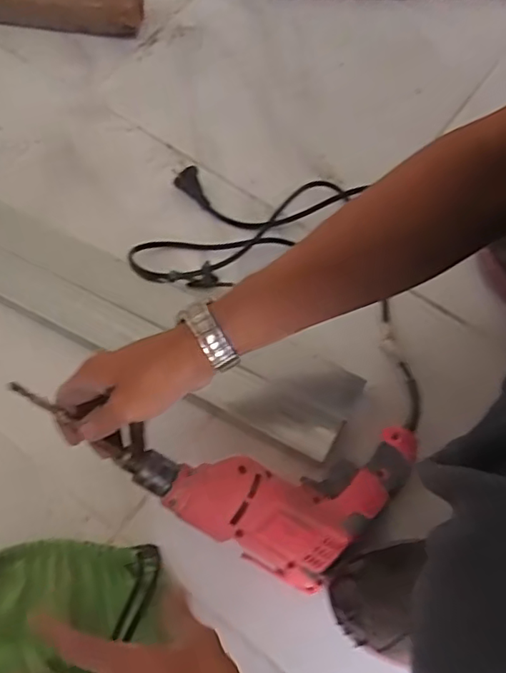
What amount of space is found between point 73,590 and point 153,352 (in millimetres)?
229

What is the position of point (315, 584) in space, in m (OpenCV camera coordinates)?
(0.055, 0.226, 0.507)

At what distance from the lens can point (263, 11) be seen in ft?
2.823

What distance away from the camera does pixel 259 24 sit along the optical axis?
84.7 centimetres

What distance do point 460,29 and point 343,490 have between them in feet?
2.222

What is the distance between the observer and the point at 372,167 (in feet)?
2.445

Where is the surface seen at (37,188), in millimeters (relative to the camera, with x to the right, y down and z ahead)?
(-270, -181, 704)

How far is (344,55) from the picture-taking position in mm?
828

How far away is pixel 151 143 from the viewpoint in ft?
2.480

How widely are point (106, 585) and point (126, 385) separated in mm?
194

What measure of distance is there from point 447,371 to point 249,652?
36.1 cm

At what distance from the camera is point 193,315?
44.8cm

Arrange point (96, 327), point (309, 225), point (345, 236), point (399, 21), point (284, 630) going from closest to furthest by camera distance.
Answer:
1. point (345, 236)
2. point (284, 630)
3. point (96, 327)
4. point (309, 225)
5. point (399, 21)

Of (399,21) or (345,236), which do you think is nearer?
(345,236)

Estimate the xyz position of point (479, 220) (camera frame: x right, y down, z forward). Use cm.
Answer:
(15.3, -7.7, 42.3)

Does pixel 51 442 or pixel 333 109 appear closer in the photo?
pixel 51 442

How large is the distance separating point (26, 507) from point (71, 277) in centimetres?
25.8

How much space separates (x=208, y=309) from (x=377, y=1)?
65.0 cm

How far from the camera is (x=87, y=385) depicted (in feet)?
1.468

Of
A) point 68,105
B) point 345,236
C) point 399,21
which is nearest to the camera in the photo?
point 345,236

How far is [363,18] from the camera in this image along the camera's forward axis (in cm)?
85.5

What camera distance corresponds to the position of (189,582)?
0.513m

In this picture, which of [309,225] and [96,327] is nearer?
[96,327]
